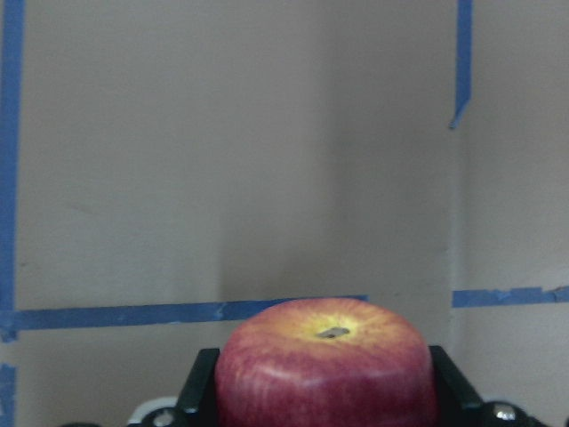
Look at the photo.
Seen from the camera, the point at <270, 84> lies at a depth of 22.1 cm.
The camera is separated from the point at <504, 244> by 24.3 cm.
The point at <92, 276> has a depth from the camera of 20.7 cm.
The distance from the camera to the point at <34, 343> is 20.2 cm.
The point at <546, 292> and the point at <20, 269> are 29.1 cm apart.
The range from the camera to the point at <381, 301> is 23.1 cm.
Comparing the point at <546, 292> and the point at <20, 269>, the more distant object is the point at <546, 292>.
